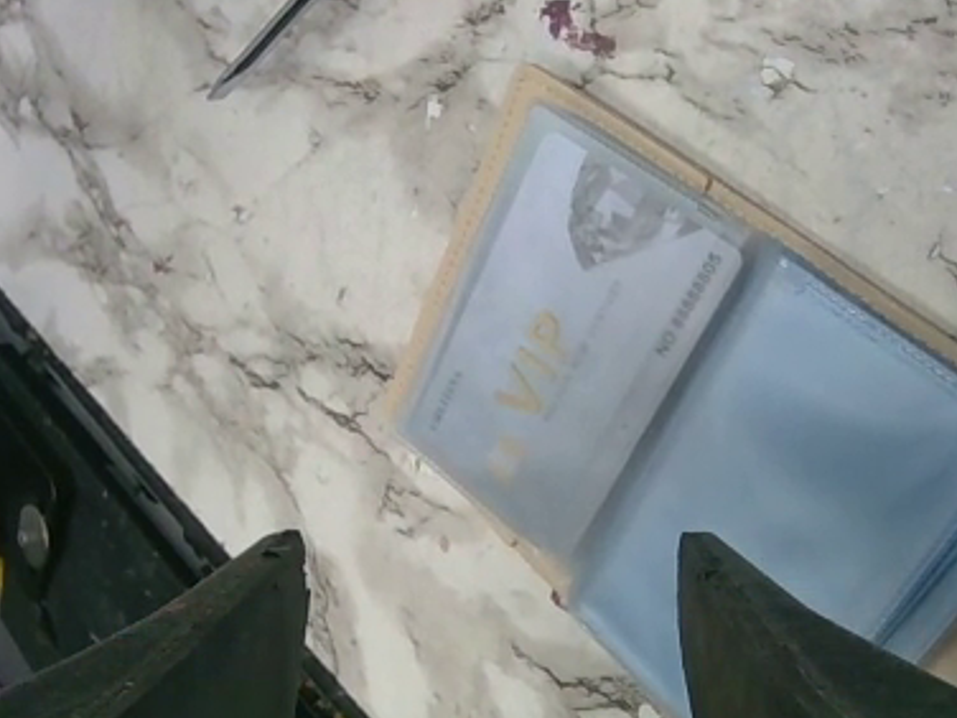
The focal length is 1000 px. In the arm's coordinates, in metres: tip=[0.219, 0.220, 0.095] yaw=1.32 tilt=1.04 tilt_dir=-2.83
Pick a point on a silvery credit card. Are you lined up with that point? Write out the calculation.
Silvery credit card: pixel (601, 273)
Where the gripper would land if lowered vertically: (740, 500)
Gap right in the picture ≈ -0.032 m
Gap up in the picture ≈ 0.048 m
Picture right, in the arm's axes = (cos(yaw), sin(yaw)) = (cos(1.32), sin(1.32)) = (0.248, 0.969)
Picture up, in the arm's axes = (-sin(yaw), cos(yaw)) = (-0.969, 0.248)
Move = gap right * picture right + gap up * picture up = -0.032 * (0.248, 0.969) + 0.048 * (-0.969, 0.248) = (-0.054, -0.019) m
Target = tip + move = (0.219, 0.220) + (-0.054, -0.019) = (0.165, 0.201) m
Length of the move = sqrt((-0.054)^2 + (-0.019)^2) = 0.057 m
Lined up (within 0.02 m)? 0.057 >= 0.02, so no
